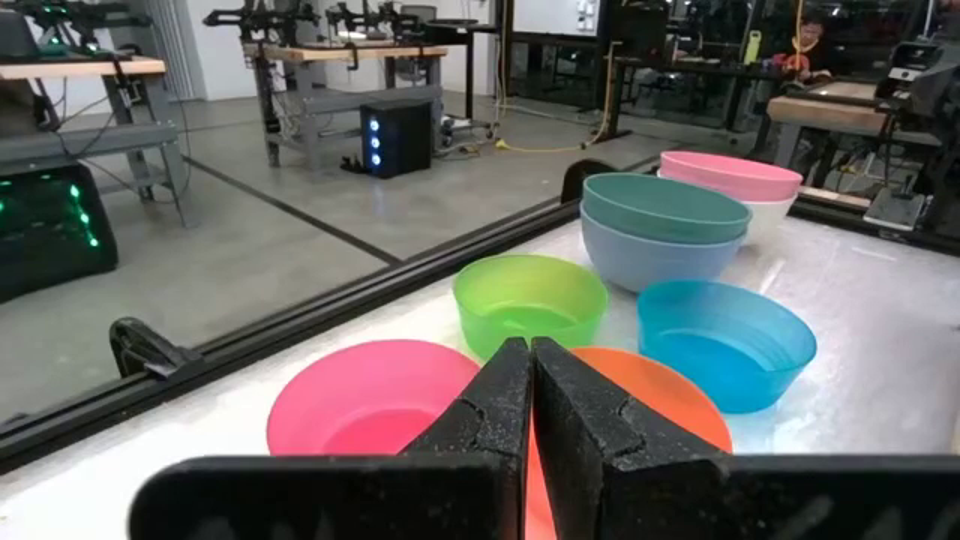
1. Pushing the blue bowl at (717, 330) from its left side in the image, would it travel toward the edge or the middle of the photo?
the edge
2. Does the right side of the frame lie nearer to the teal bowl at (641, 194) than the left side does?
yes
